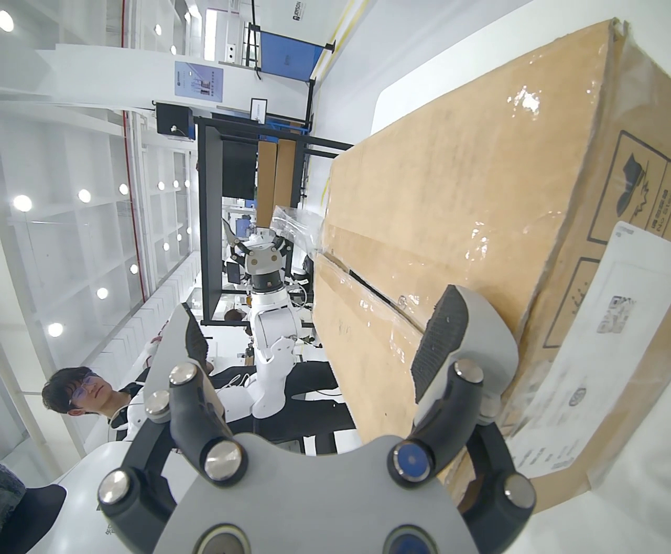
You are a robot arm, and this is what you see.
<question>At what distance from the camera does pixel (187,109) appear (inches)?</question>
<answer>approximately 124.5 inches</answer>
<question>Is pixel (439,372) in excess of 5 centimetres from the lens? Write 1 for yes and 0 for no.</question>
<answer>1</answer>
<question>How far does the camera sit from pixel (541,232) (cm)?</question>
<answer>approximately 8.1 centimetres</answer>
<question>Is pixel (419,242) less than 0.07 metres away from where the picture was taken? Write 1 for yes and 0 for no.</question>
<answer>0</answer>
